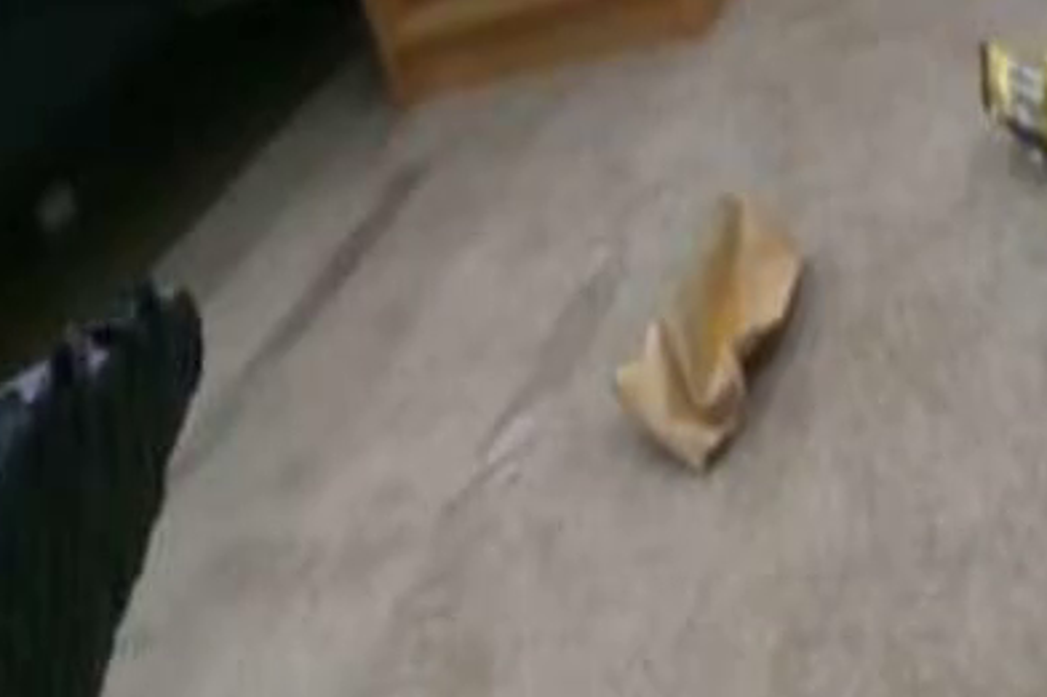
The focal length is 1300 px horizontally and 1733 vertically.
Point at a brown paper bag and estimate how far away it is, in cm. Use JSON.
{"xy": [679, 388], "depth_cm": 82.2}
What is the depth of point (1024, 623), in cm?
62.8
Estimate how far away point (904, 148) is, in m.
1.009
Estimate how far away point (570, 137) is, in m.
1.266
